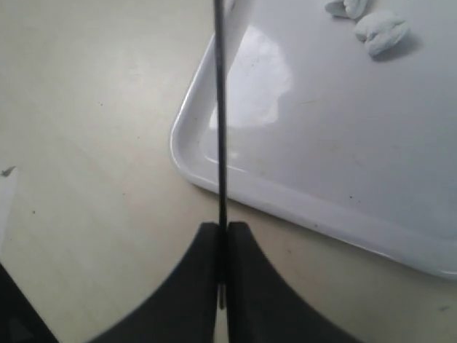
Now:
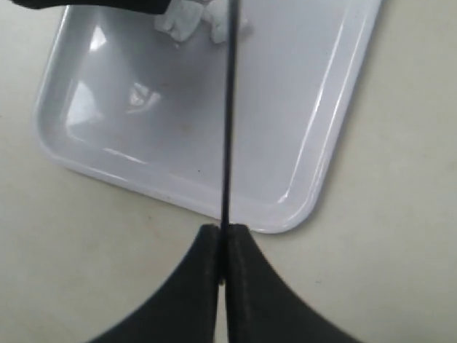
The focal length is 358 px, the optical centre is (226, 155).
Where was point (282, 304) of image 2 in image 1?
on the gripper
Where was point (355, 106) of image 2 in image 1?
out of view
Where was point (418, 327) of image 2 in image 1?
out of view
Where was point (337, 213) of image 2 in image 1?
out of view
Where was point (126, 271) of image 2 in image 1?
hidden
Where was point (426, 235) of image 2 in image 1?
out of view
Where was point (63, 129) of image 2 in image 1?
[199, 149]
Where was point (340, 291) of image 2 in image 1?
out of view
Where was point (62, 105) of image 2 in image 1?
[200, 123]
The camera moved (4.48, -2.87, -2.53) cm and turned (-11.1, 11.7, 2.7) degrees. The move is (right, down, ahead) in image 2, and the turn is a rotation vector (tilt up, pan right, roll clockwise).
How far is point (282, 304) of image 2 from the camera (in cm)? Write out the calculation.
In image 1: it moves with the camera, so can't triangulate
Depth ~ 7.3 cm
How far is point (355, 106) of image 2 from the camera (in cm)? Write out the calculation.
In image 1: out of view, so can't triangulate
Depth ~ 22.3 cm
